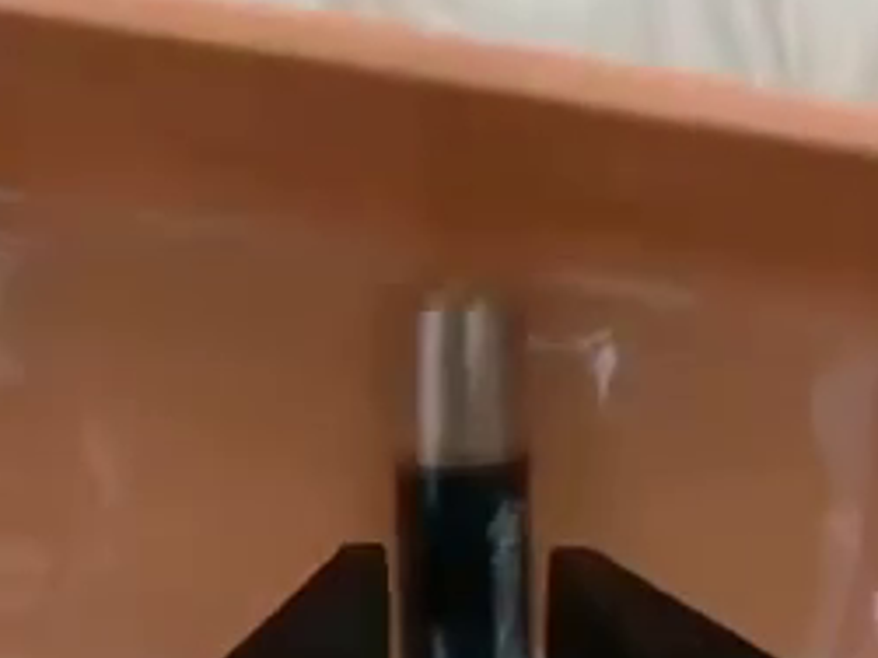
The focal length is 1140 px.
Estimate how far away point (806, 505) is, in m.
0.13
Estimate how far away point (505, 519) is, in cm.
11.7
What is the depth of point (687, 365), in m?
0.12
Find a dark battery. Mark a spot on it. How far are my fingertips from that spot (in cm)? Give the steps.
Where the fingertips would meet: at (474, 580), depth ~ 10.9 cm
Dark battery: at (463, 509), depth ~ 11.7 cm
Ahead = object depth - fingertip depth = 11.7 - 10.9 = 0.8 cm
Right of the fingertips ~ 0.0 cm
Down from the fingertips ~ -0.6 cm
Total distance = sqrt(ahead**2 + right**2 + down**2) = sqrt(0.8**2 + 0.0**2 + (-0.6)**2) = 1.0 cm
